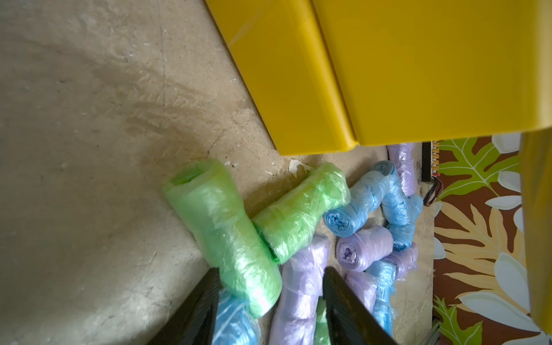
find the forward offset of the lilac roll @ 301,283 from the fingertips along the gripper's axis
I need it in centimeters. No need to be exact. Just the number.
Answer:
4
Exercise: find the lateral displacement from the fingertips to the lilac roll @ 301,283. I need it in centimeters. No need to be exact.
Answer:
2 to the right
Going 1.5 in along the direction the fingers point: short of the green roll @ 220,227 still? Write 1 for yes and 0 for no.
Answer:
0
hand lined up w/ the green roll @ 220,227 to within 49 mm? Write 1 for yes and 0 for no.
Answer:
1
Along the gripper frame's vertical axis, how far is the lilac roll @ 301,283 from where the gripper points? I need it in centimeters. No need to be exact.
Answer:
6 down
